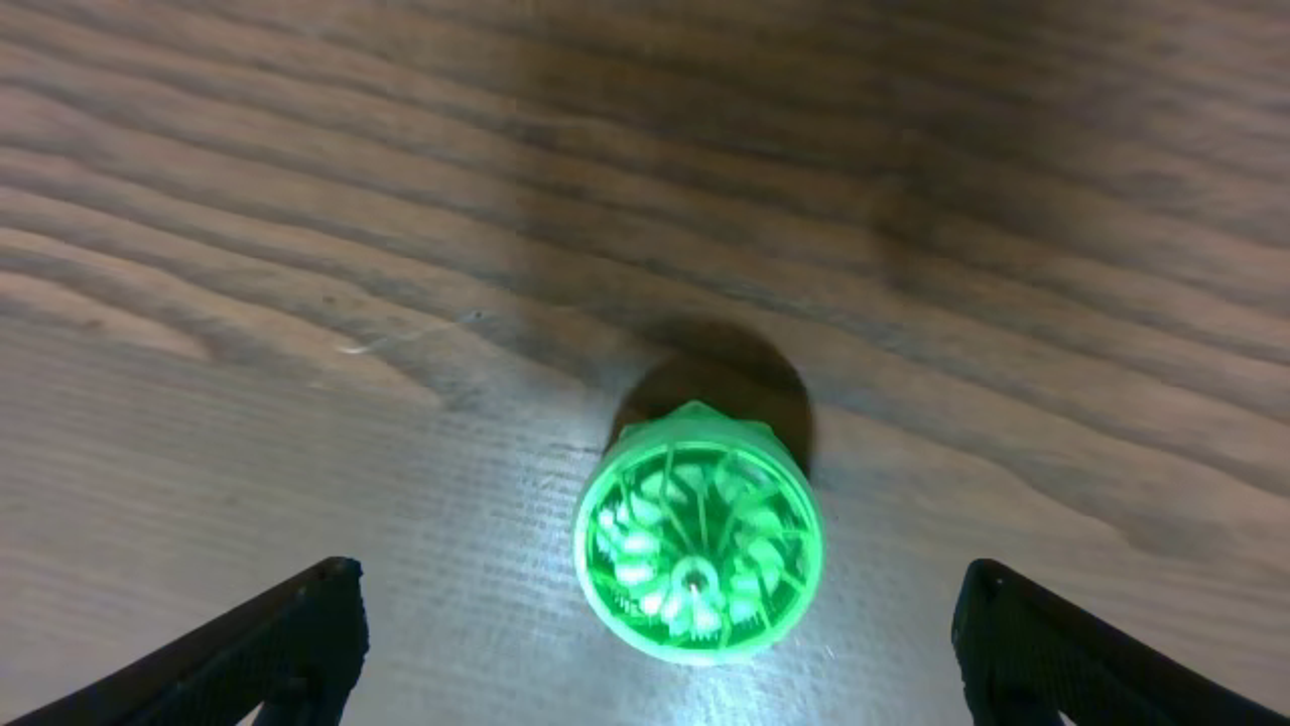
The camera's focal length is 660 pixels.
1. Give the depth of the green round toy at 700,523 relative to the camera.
12.8 centimetres
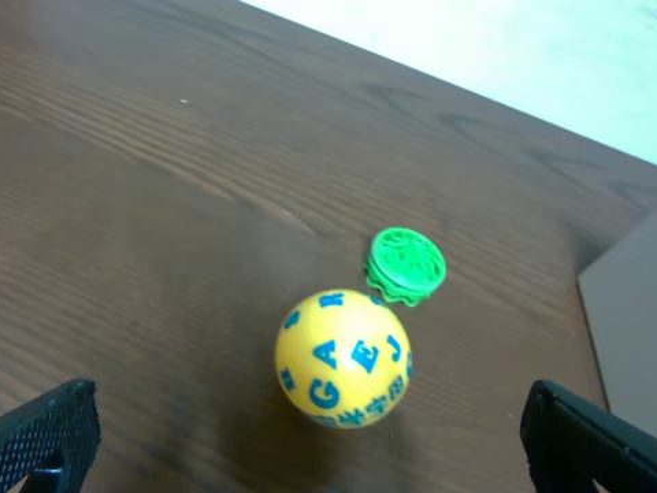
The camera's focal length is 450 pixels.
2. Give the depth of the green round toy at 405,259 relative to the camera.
29.0 centimetres
